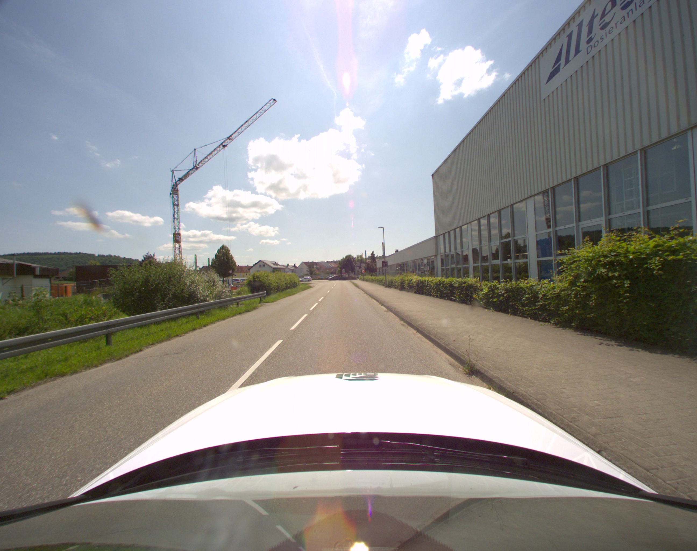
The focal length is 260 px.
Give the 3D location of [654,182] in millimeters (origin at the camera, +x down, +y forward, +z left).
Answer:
(-2523, 7277, -8393)

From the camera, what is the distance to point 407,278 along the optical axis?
19.6 metres

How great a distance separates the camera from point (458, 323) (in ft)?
22.3

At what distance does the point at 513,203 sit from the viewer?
11686 millimetres

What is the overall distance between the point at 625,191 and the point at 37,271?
152ft

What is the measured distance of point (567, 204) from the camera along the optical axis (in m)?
21.7

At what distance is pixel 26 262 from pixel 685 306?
5085 centimetres

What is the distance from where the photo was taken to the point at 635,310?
4369 millimetres

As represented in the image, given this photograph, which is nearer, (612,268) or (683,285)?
(683,285)

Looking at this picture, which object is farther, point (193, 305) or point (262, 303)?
point (262, 303)

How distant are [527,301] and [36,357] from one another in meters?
11.3

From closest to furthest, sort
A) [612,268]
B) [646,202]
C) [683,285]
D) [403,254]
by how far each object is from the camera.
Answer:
1. [683,285]
2. [612,268]
3. [646,202]
4. [403,254]

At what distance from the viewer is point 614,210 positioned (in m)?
8.44

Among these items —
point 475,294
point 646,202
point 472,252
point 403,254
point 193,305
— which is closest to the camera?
point 646,202

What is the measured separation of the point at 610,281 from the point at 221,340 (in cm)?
851

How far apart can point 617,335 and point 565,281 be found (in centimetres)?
120

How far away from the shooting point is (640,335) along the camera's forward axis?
430 cm

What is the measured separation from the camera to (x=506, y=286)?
25.5 ft

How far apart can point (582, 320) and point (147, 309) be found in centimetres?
1300

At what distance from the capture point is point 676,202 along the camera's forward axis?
19.9 ft

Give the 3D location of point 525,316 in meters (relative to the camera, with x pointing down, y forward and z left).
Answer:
(1.12, 6.93, -4.58)

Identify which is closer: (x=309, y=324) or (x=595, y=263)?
(x=595, y=263)

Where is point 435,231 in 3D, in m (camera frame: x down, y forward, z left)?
(-3.38, 21.25, -6.71)
